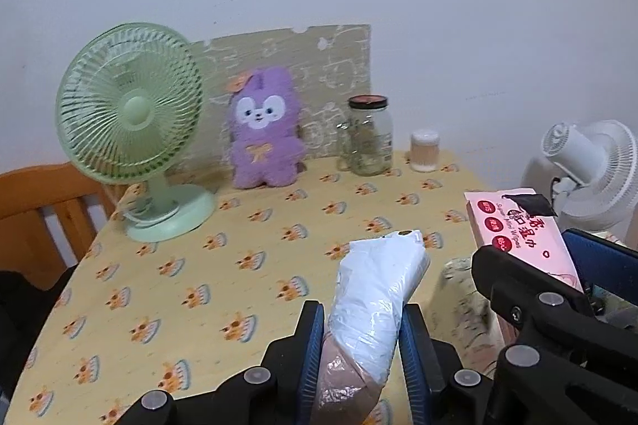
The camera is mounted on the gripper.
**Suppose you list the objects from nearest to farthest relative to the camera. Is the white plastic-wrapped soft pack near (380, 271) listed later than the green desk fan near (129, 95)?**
no

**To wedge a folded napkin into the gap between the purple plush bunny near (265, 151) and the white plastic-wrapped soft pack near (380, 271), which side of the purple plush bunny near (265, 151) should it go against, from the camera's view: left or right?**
right

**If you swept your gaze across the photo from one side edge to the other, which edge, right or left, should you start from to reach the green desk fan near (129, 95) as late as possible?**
right

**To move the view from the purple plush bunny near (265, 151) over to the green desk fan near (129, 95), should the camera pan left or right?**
left

